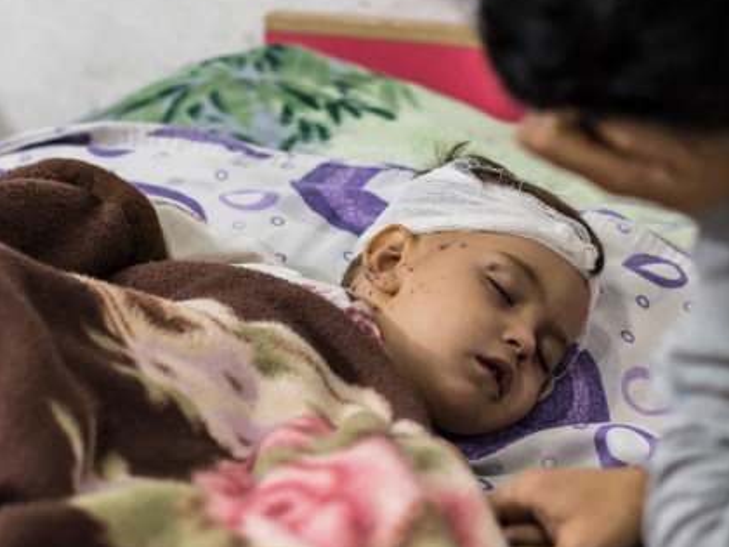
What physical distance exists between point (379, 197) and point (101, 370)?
2.26 feet

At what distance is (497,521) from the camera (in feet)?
2.91

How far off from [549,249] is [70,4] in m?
1.24

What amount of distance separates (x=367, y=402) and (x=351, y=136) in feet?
2.57

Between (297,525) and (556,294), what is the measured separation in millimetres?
514

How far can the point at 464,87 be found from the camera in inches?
81.5

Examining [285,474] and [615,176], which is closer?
[615,176]

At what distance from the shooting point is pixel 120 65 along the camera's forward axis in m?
2.32

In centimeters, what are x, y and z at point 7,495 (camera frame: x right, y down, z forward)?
(-19, 12, 80)

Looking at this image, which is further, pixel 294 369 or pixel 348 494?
pixel 294 369

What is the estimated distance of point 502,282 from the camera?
4.12 feet

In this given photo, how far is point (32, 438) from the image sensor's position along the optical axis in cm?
82

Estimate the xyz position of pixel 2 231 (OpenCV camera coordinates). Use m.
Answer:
(-0.29, -0.03, 1.17)

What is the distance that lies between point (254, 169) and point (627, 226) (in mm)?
430

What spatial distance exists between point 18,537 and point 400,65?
1443 mm

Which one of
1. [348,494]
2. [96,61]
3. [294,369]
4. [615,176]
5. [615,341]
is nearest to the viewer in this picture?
[615,176]

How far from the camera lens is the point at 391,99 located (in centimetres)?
189

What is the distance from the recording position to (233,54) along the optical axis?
2.02m

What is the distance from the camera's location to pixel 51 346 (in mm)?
875

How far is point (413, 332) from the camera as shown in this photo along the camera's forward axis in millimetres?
1213

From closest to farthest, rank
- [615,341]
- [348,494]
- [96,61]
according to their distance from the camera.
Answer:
[348,494]
[615,341]
[96,61]

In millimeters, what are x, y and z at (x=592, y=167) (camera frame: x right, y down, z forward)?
(113, -53, 716)
